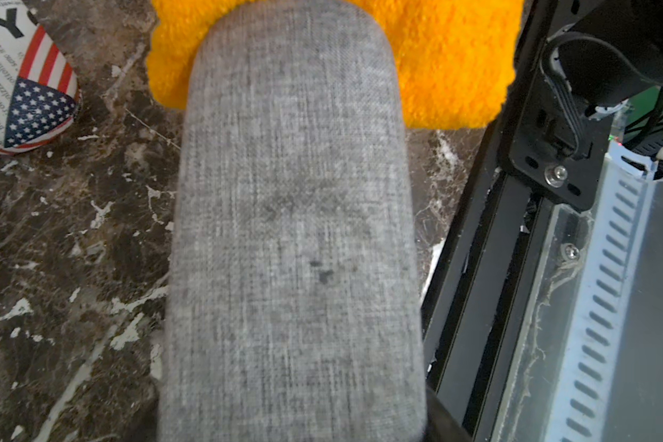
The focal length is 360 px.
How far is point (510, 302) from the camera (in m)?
0.229
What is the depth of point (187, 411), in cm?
7.1
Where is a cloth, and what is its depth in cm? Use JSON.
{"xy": [293, 394], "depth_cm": 7.1}
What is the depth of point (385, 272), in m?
0.079
